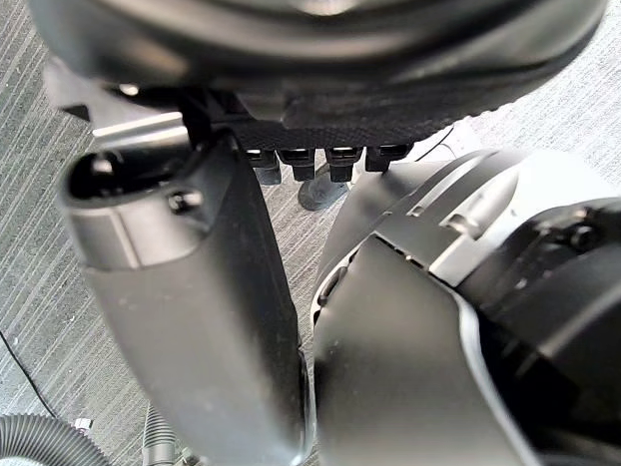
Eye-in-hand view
Operator: Which sits further from the lens, the spot at (257, 232) or the spot at (311, 404)? Reply in plain English.
Robot: Between the spot at (311, 404) and the spot at (257, 232), the more distant from the lens is the spot at (311, 404).
Operator: How distant is the spot at (129, 427) from the spot at (257, 232)? Roughly is fine. Reply in plain English.
Robot: Taking depth into account, the spot at (257, 232) and the spot at (129, 427) are 38 inches apart.
Operator: how far behind the spot at (484, 292), depth-wise, is the spot at (129, 427)? Roughly is fine. Reply in plain English.
Robot: How much farther the spot at (129, 427) is than the spot at (484, 292) from the camera: 26 inches.
Operator: Which would the camera see as farther away: the spot at (191, 50) or the spot at (435, 286)? Reply in plain English.
Robot: Of the spot at (191, 50) and the spot at (435, 286), the camera is farther from the spot at (435, 286).
